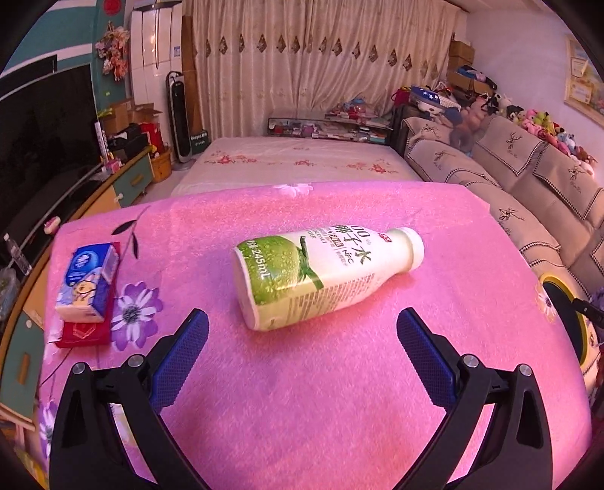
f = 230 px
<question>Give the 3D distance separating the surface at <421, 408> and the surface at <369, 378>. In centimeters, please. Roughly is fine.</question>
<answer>I get 5 cm.</answer>
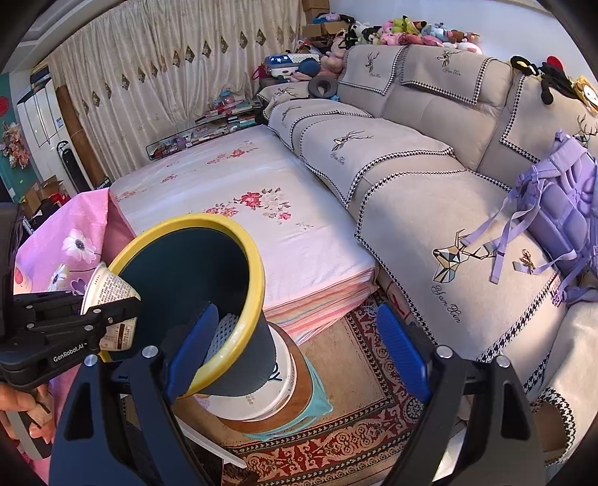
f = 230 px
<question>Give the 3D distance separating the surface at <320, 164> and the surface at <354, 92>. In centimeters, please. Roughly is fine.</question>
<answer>I get 92 cm.</answer>
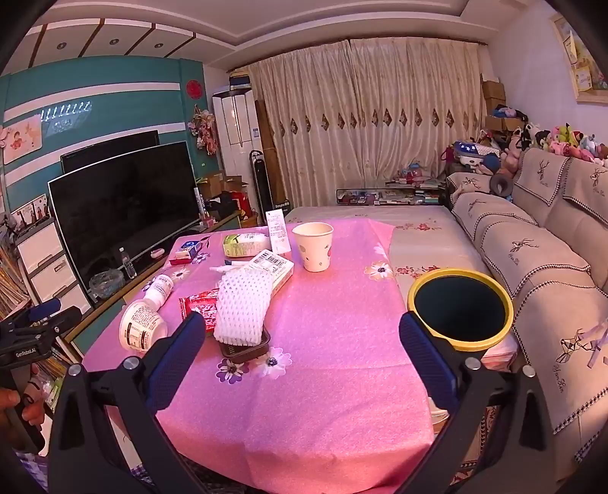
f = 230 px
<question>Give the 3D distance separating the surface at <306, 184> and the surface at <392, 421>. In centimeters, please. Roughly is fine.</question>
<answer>I get 312 cm.</answer>
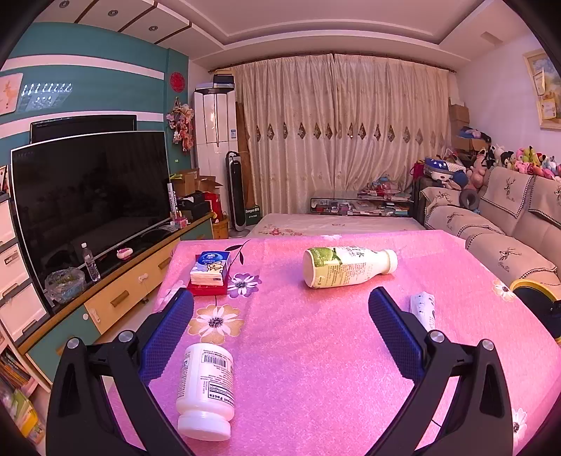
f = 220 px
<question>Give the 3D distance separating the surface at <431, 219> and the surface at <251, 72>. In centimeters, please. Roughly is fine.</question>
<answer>I get 289 cm.</answer>
